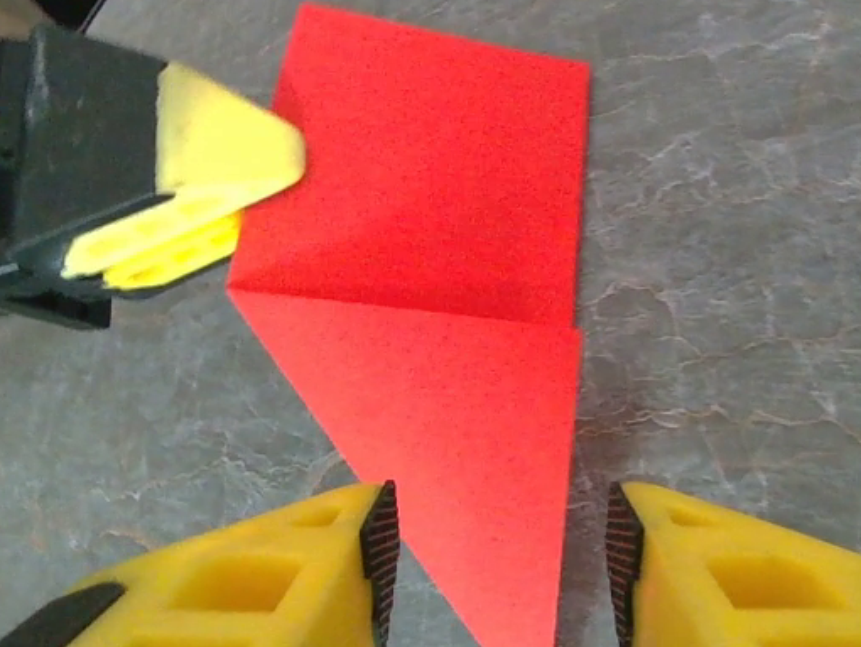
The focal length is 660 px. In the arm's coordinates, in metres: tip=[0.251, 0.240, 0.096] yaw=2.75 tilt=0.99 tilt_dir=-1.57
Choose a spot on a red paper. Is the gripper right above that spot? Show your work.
Red paper: at (406, 279)
Where the gripper would land: (679, 535)
Error right in the picture ~ -0.055 m
Error up in the picture ~ 0.065 m
Picture right, in the arm's axes = (cos(yaw), sin(yaw)) = (cos(2.75), sin(2.75)) = (-0.924, 0.382)
Picture up, in the arm's axes = (-sin(yaw), cos(yaw)) = (-0.382, -0.924)
Move = error right * picture right + error up * picture up = -0.055 * (-0.924, 0.382) + 0.065 * (-0.382, -0.924) = (0.026, -0.081) m
New position = tip + move = (0.251, 0.240) + (0.026, -0.081) = (0.277, 0.159) m
Distance to move = sqrt(0.026**2 + (-0.081)**2) = 0.085 m
Lined up (within 0.02 m)? 0.085 >= 0.02, so no
